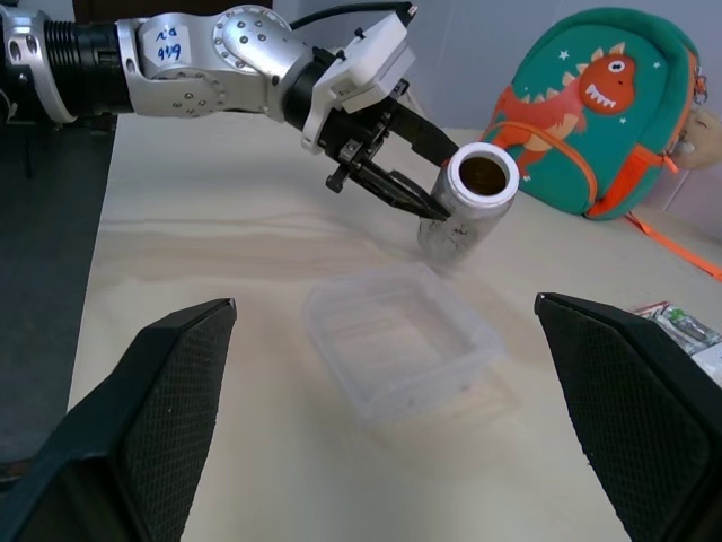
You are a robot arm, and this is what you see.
1. What's the camera's distance to point (120,280)? Use a full sentence.
The photo places point (120,280) at a depth of 32.2cm.
2. Depth check: which is nearer the camera, point (160,76) or point (318,239)? Use a full sentence.
Between point (160,76) and point (318,239), the lens is nearest to point (160,76).
3. depth from camera for point (634,138)
Use a full sentence.
The distance from the camera to point (634,138) is 54.8cm.
4. Judge whether point (544,94) lies more than 99cm away from the camera. (Y/N)
N
5. Tell me how far into the scene point (377,55) sits, measured from the camera. Use a full sentence.
Seen from the camera, point (377,55) lies at a depth of 24.8cm.
6. Could you check if point (173,333) is closer to the camera than 12cm? (Y/N)
Y
7. Distance of point (173,333) relative to point (544,94)? Use a full sentence.
The distance from point (544,94) to point (173,333) is 67.1cm.
8. Based on this photo, what's the distance between point (634,138) and point (160,76)? Use a full sentence.
The direct distance between point (634,138) and point (160,76) works out to 54.0cm.
